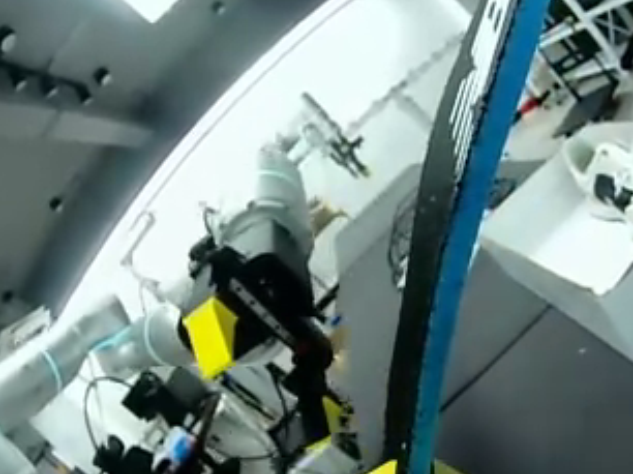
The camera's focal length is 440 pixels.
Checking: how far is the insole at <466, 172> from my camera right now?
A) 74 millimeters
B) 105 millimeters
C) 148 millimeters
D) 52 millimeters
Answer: A) 74 millimeters
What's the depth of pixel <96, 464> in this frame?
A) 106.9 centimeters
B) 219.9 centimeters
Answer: B) 219.9 centimeters
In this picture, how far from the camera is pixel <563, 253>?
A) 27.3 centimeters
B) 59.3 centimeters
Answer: B) 59.3 centimeters
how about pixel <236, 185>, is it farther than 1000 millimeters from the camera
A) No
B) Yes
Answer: A) No
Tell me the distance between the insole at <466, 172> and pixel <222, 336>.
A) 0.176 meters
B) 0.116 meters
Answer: A) 0.176 meters
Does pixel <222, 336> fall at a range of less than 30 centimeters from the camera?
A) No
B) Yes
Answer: B) Yes
